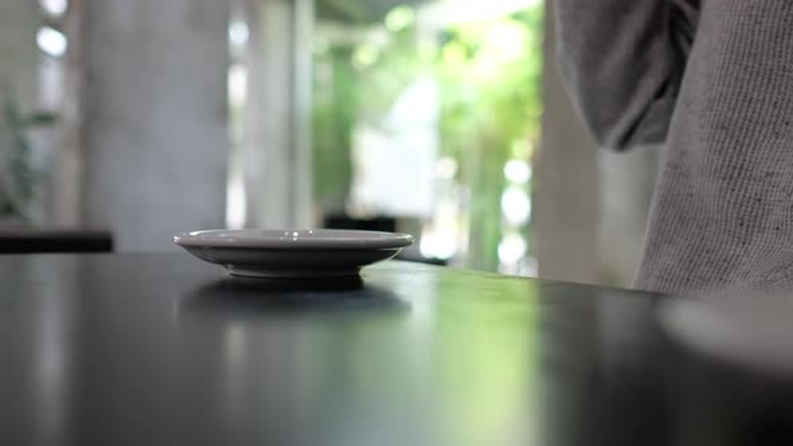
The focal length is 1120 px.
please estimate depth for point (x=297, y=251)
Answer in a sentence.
I'd estimate 0.691 metres.
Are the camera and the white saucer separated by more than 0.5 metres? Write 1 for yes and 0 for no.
1
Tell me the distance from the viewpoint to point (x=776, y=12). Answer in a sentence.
The camera is 0.852 metres from point (x=776, y=12).
